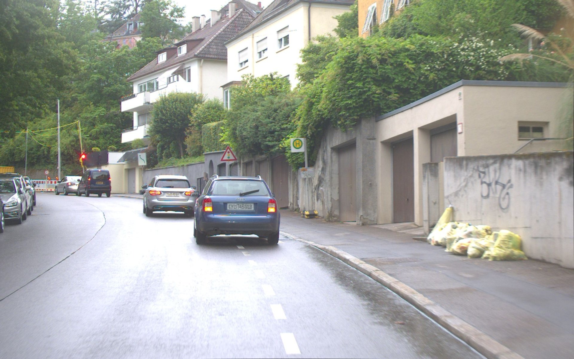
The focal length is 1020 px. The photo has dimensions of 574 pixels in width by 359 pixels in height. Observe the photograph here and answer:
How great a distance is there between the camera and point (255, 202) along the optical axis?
20264 mm

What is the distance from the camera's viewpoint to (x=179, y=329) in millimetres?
9683

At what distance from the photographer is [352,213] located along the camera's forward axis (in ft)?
103

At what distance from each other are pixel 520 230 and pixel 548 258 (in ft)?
4.13

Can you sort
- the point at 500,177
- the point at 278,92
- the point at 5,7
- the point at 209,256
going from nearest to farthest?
the point at 500,177 → the point at 209,256 → the point at 5,7 → the point at 278,92

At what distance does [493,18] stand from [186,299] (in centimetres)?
1824

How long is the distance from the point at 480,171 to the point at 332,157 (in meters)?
15.2

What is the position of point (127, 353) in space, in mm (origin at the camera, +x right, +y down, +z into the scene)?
(-1286, 1441, 8350)

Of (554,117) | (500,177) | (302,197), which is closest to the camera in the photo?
(500,177)

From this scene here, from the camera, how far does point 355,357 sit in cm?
823

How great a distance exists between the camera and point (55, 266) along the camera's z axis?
1580cm

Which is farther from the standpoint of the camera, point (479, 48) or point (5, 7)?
point (479, 48)

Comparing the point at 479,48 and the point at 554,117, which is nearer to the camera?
the point at 554,117

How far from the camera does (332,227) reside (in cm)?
2723

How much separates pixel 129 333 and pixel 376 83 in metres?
18.8

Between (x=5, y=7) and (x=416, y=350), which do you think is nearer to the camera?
(x=416, y=350)

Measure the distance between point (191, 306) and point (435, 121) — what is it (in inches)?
525

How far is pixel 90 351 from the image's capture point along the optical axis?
852 cm

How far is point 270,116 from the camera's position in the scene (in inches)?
1525

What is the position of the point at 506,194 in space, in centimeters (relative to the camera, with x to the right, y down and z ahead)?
(354, 30, 1639)

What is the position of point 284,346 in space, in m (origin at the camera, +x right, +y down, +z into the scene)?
(-0.01, 1.44, 8.70)

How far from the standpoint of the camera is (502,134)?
2124 centimetres

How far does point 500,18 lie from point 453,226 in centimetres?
1215
